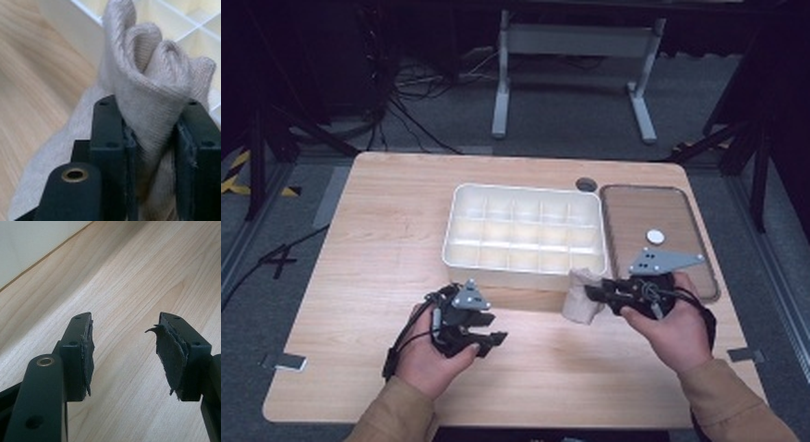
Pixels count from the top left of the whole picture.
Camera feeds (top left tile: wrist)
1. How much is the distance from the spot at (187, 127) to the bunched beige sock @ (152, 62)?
0.023 m
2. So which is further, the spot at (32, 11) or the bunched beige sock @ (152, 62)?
the spot at (32, 11)
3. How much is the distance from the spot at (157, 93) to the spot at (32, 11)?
0.297 m
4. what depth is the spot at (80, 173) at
0.068 m
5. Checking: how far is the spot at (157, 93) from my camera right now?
0.083 m
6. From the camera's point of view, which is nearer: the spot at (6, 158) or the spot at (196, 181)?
the spot at (196, 181)
